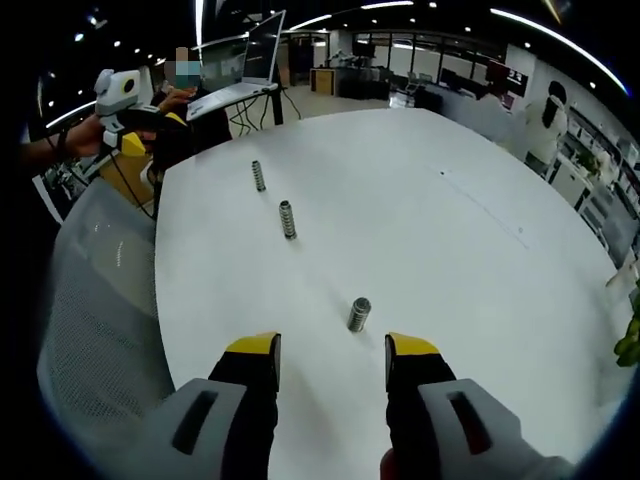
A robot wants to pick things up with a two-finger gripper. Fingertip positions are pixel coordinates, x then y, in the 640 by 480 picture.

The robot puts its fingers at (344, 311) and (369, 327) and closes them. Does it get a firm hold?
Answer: Yes

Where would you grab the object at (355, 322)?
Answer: [[344, 317], [371, 316]]

